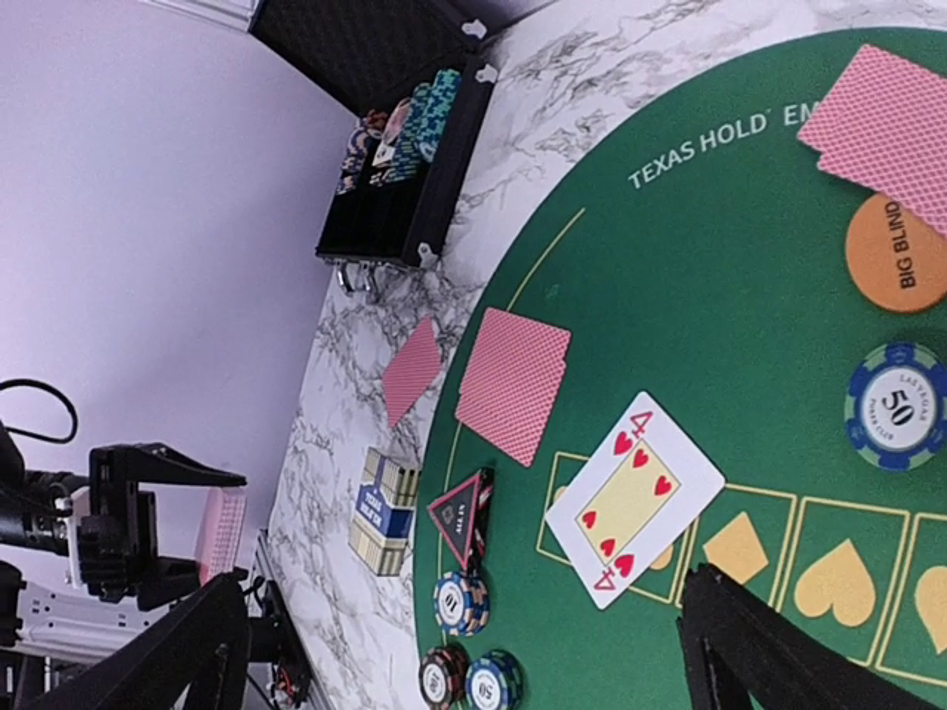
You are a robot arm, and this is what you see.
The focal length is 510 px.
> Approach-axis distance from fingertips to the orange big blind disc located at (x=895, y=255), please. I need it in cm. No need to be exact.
8 centimetres.
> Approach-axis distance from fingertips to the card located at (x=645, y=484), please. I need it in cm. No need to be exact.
11 centimetres.
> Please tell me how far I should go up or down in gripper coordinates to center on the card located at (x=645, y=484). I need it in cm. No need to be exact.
6 centimetres down.
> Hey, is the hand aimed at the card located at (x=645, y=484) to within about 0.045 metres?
No.
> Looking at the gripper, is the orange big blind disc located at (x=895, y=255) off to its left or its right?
Right.
